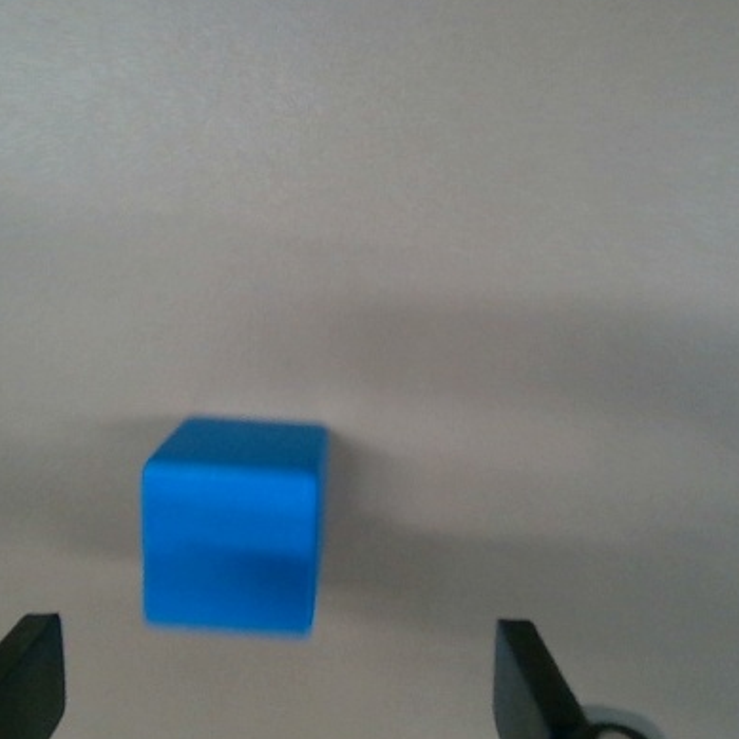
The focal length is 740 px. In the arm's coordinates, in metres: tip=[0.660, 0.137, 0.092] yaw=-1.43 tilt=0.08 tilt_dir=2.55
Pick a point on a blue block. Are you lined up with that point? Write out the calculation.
Blue block: at (230, 489)
Going straight down, the gripper lands at: (303, 558)
Error right in the image ≈ -0.019 m
Error up in the image ≈ 0.021 m
Image right, in the arm's axes = (cos(yaw), sin(yaw)) = (cos(-1.43), sin(-1.43)) = (0.140, -0.990)
Image up, in the arm's axes = (-sin(yaw), cos(yaw)) = (0.990, 0.140)
Move = error right * image right + error up * image up = -0.019 * (0.140, -0.990) + 0.021 * (0.990, 0.140) = (0.018, 0.022) m
Target = tip + move = (0.660, 0.137) + (0.018, 0.022) = (0.678, 0.159) m
Length of the move = sqrt(0.018^2 + 0.022^2) = 0.028 m
Lined up (within 0.02 m)? 0.028 >= 0.02, so no
